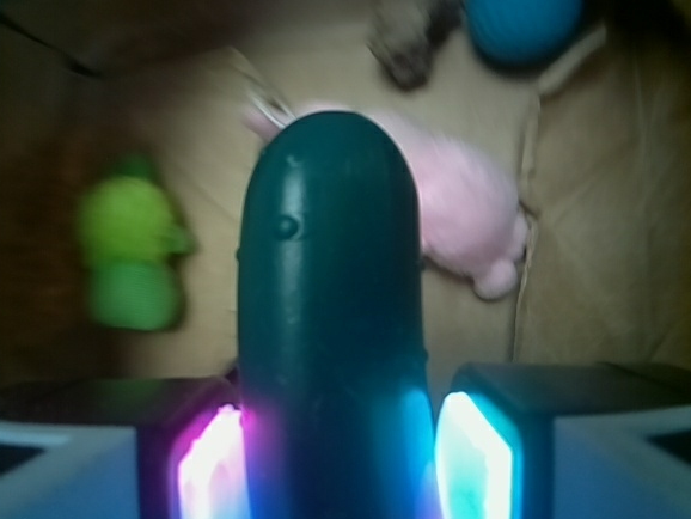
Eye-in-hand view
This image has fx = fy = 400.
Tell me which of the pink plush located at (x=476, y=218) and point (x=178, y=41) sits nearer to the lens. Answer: the pink plush located at (x=476, y=218)
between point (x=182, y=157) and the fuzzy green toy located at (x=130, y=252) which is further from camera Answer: point (x=182, y=157)
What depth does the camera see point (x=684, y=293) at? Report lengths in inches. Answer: 5.8 in
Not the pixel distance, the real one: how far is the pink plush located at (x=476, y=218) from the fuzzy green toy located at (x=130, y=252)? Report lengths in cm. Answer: 13.0 cm
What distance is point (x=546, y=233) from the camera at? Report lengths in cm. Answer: 15.7 cm
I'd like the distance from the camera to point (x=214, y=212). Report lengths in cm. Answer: 17.4 cm
